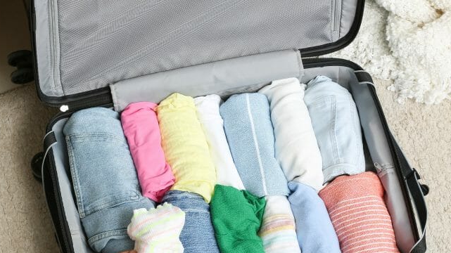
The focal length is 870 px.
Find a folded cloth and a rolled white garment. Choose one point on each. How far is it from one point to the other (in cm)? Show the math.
Folded cloth: at (103, 178), depth ≈ 155.4 cm
Rolled white garment: at (294, 133), depth ≈ 160.2 cm
Offset across the image ≈ 35.8 cm
Depth offset = 160.2 - 155.4 = 4.8 cm
Straight-line distance = sqrt(offset across the image^2 + depth offset^2) = sqrt(35.8^2 + 4.8^2) = 36.1 cm
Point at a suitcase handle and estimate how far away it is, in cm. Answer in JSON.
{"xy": [416, 197], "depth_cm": 153.0}
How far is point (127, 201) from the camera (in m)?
1.539
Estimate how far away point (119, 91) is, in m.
1.624
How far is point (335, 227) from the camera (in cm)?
157.1
